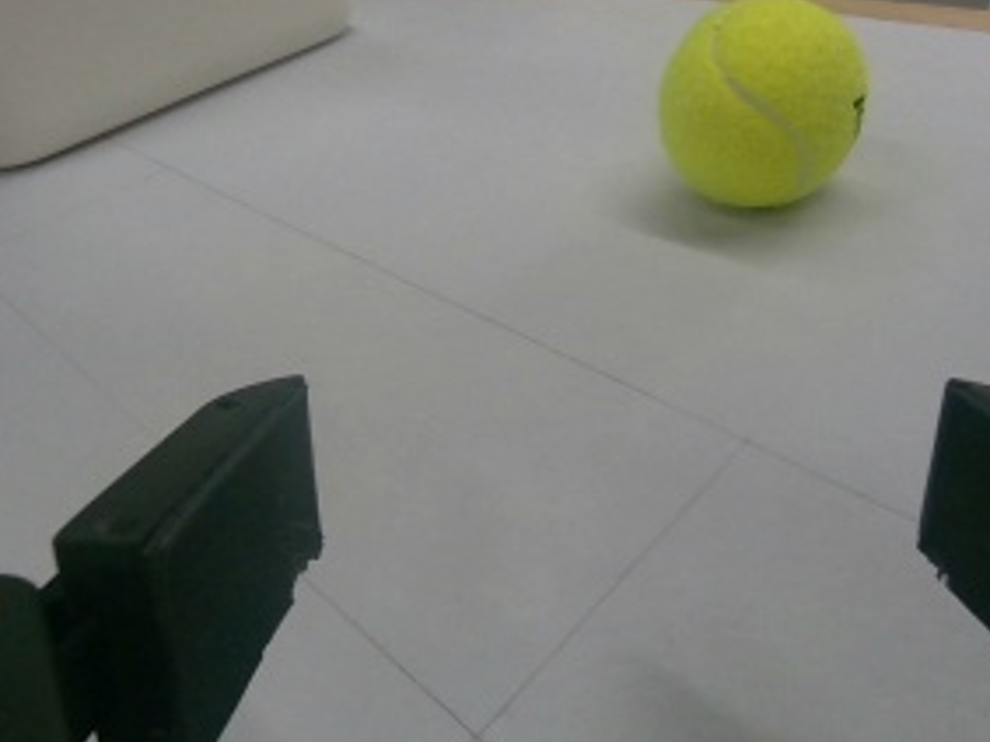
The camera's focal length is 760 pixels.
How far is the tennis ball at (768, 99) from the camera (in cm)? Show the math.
Real span: about 6.2 cm
Edges: (662, 99), (865, 99)
Span in pixels = 865 - 662 = 203 px
Distance = focal length * real span / span in pixels = 760 * 6.2 / 203 = 23.2 cm
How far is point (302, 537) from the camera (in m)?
0.09
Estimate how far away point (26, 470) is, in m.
0.21
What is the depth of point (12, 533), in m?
0.19
